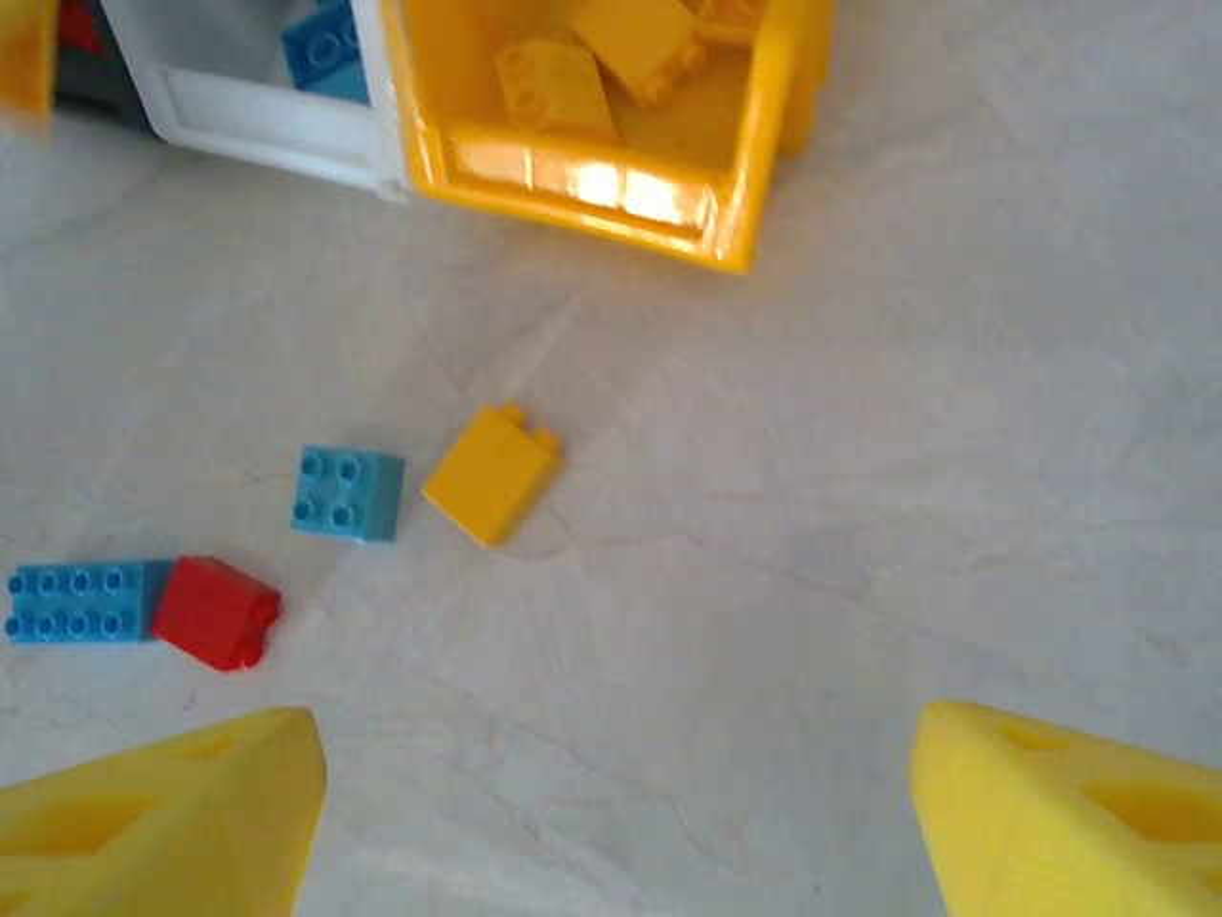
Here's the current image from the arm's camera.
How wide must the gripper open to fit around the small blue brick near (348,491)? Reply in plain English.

About 4 cm.

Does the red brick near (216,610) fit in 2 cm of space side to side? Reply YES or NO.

NO

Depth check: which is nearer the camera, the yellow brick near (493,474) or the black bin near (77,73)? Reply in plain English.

Closer: the yellow brick

